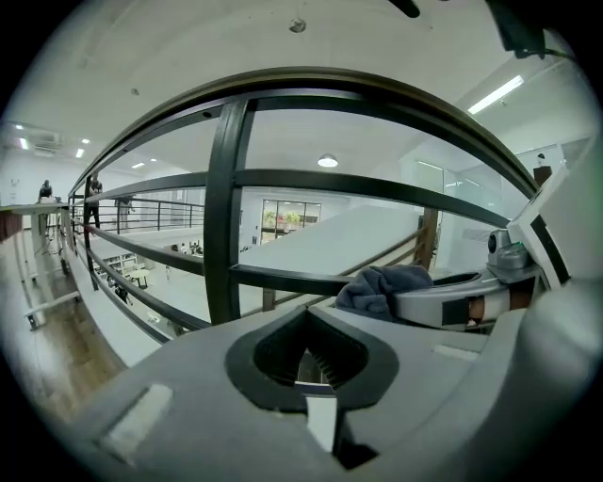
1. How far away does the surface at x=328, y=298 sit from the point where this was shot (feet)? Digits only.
5.7
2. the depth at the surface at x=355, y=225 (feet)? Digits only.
5.4
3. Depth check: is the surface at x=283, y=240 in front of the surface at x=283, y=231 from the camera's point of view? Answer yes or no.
Yes
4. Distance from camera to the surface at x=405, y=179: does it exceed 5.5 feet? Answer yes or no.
Yes
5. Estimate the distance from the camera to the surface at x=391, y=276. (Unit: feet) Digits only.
0.4
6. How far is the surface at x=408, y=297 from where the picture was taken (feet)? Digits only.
0.4
